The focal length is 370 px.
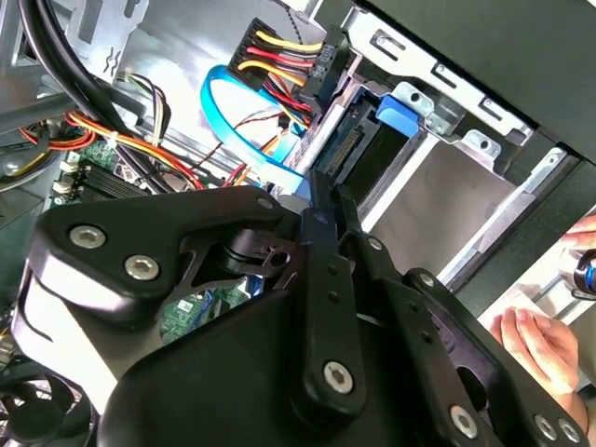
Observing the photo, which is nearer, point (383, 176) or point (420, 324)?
point (420, 324)

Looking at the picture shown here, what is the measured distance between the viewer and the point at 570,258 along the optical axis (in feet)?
1.156

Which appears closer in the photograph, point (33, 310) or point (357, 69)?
point (33, 310)

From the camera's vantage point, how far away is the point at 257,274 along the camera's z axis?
0.115 metres

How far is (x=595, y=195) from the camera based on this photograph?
0.142 metres

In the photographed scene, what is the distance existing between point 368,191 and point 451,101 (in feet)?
0.161

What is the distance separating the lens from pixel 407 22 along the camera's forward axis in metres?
0.116

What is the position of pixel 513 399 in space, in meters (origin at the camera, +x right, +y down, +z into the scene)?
(0.049, 0.040, 0.082)

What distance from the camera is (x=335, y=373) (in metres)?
0.065

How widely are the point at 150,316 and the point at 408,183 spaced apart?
0.254m

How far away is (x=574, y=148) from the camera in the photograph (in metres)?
0.134

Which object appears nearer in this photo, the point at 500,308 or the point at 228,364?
the point at 228,364

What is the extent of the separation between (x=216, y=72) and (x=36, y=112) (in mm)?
140

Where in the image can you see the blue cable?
(215, 114)

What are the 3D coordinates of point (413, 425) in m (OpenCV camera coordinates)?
(0.022, 0.038, 0.068)

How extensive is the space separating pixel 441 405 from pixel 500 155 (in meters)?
0.118

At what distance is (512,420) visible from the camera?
0.260ft

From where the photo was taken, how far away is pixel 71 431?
0.308m
